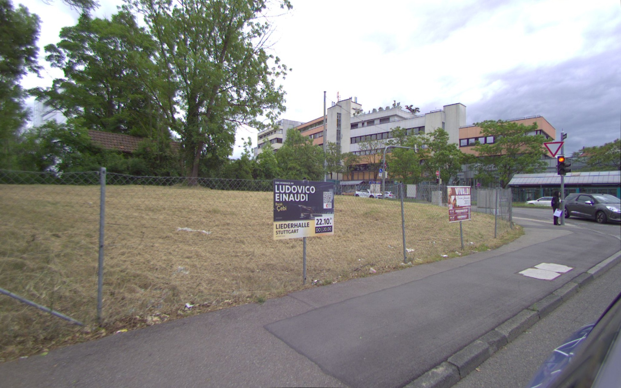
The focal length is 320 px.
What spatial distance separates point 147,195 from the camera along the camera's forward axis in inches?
437

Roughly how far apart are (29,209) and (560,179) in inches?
1966

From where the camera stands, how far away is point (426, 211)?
1321 centimetres

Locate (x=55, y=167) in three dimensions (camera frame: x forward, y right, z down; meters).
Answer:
(20.62, -16.10, -1.39)

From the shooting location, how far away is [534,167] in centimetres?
4757

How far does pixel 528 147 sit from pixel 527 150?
11.0 metres

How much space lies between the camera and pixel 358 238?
8087 millimetres

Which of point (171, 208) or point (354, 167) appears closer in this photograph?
point (171, 208)

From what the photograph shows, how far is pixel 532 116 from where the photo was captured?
57596mm

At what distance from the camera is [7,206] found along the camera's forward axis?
5441 millimetres

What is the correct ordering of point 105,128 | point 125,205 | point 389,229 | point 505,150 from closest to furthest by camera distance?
1. point 125,205
2. point 389,229
3. point 105,128
4. point 505,150

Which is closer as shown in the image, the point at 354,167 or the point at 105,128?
the point at 105,128

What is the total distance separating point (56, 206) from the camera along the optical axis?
6373mm

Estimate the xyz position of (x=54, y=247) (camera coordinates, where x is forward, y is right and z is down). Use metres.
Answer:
(4.38, -3.44, 0.75)

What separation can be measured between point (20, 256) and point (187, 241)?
2503 millimetres

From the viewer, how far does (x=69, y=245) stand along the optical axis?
454cm

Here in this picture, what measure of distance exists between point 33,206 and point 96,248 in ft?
7.63

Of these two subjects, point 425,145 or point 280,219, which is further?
point 425,145

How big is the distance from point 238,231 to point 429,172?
210 feet

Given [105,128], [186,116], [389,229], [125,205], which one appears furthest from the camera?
[105,128]

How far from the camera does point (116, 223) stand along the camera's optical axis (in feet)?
20.4

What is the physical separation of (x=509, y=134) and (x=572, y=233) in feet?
148

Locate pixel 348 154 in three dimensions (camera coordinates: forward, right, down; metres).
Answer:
(75.04, 9.82, -8.18)
